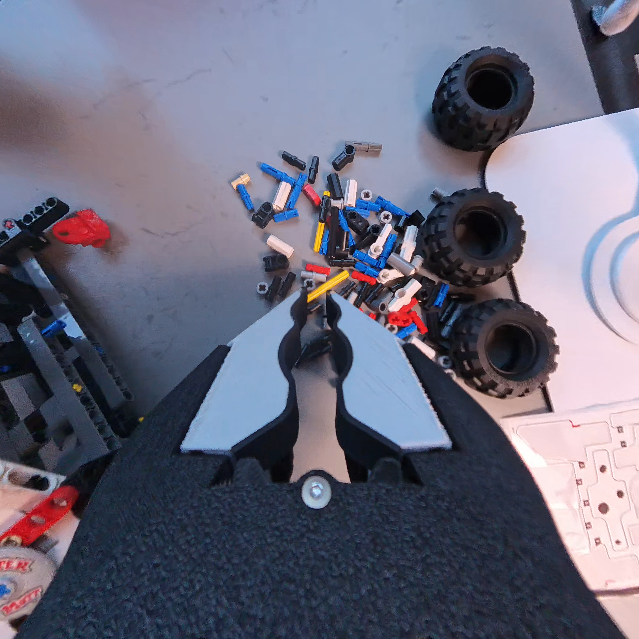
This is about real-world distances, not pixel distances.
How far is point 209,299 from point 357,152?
0.136 m

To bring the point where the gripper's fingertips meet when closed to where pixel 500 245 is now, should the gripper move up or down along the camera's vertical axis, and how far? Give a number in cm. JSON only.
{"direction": "up", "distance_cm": 2.8}

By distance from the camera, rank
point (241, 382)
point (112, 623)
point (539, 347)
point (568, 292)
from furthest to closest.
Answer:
point (568, 292) > point (539, 347) > point (241, 382) > point (112, 623)

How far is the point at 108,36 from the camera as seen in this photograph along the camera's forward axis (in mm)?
179

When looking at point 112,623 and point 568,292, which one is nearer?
point 112,623

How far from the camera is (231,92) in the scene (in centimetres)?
17.8

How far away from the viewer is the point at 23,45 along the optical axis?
0.581 ft

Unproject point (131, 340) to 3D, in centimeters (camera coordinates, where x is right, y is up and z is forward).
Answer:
(-11.6, -1.3, 16.5)

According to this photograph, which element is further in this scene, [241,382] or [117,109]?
[117,109]

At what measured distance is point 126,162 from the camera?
173 millimetres

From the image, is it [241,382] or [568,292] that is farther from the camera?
[568,292]

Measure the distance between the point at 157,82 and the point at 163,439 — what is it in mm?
229

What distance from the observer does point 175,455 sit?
0.062m

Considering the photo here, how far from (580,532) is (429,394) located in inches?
7.02

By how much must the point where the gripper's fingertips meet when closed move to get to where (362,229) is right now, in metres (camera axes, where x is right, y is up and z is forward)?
(0.027, 0.041, 0.014)

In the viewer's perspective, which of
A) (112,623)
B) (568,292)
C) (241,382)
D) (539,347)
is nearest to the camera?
(112,623)

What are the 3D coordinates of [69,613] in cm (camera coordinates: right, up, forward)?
(-3.7, -4.4, 4.0)

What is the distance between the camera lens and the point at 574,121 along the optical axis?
18.1 centimetres

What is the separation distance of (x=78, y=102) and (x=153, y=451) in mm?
238

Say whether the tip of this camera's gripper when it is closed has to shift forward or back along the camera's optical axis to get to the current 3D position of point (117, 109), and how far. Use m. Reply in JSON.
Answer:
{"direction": "forward", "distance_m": 0.023}

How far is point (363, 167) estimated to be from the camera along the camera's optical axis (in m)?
0.176

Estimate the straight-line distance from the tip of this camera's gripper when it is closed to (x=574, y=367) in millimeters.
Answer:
163

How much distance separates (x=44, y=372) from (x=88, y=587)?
12.2 cm

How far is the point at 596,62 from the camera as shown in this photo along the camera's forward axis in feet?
0.605

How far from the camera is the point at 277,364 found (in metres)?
0.087

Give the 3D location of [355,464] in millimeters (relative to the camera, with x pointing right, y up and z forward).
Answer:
(22, -87, 161)

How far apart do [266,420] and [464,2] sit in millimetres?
295
